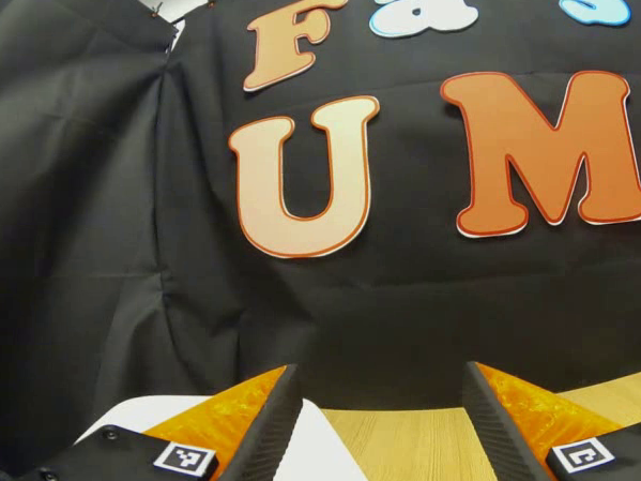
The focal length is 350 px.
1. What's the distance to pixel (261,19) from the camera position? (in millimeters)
approximately 806 millimetres
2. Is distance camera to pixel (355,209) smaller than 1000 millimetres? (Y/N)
Y
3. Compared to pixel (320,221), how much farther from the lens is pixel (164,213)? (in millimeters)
approximately 215 millimetres
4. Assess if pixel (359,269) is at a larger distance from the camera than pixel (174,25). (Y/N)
N
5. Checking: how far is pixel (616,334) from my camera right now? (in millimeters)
approximately 460 millimetres
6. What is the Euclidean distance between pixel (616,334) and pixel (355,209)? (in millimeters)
approximately 594 millimetres
